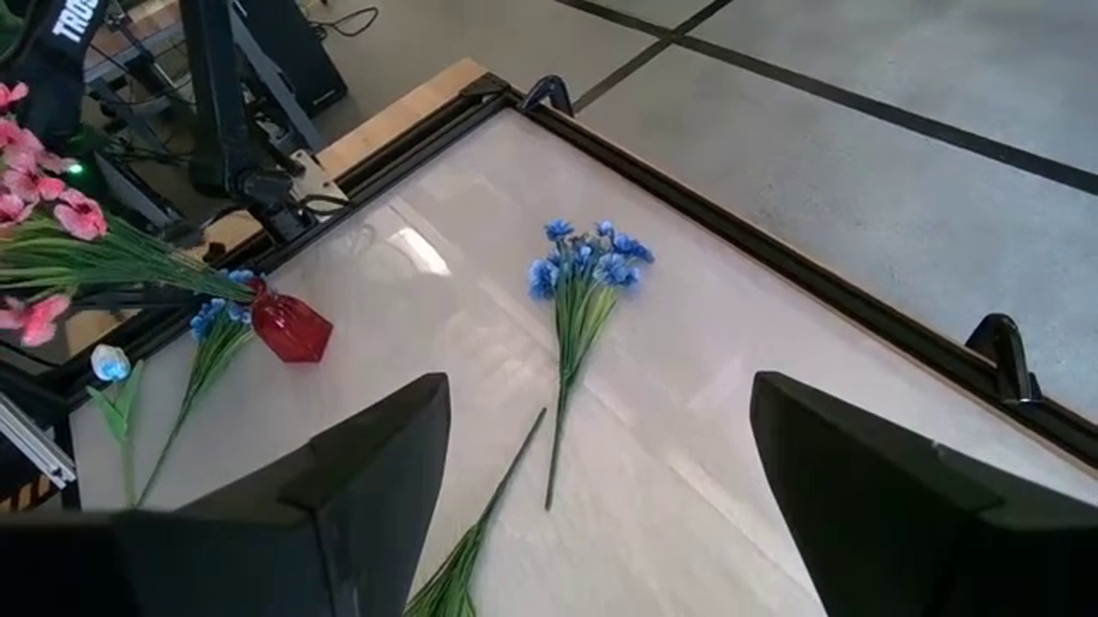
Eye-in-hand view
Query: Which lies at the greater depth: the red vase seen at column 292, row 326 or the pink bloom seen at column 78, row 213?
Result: red vase
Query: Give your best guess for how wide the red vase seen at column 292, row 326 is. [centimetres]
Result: 6.0
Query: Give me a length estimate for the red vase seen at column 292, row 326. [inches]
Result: 3.6
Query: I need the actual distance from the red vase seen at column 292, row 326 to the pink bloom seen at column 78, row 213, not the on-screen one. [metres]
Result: 0.239
